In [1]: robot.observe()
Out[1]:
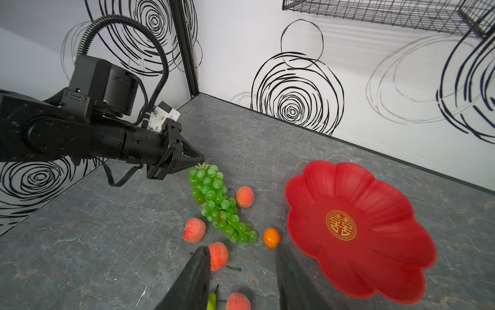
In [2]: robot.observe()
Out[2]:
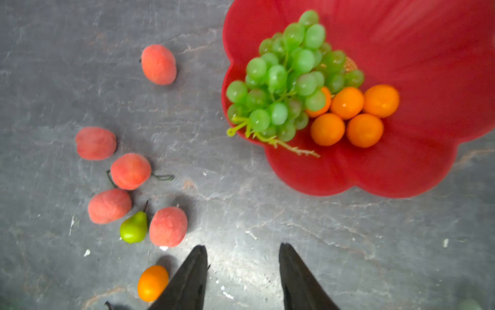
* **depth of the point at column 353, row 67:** 207 mm
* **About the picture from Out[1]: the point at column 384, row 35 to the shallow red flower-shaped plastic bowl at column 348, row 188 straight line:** 334 mm
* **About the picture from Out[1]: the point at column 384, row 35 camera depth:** 392 mm
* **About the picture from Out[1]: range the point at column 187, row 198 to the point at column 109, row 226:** 164 mm
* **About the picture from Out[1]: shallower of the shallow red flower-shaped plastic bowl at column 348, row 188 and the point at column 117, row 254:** the point at column 117, row 254
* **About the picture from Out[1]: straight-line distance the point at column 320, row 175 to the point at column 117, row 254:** 453 mm
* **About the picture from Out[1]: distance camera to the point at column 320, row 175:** 409 mm
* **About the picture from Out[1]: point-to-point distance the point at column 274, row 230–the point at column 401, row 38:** 476 mm
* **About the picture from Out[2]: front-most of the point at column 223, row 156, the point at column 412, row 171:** the point at column 412, row 171
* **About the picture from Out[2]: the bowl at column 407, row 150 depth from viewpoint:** 163 mm
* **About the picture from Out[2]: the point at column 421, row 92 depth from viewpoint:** 176 mm
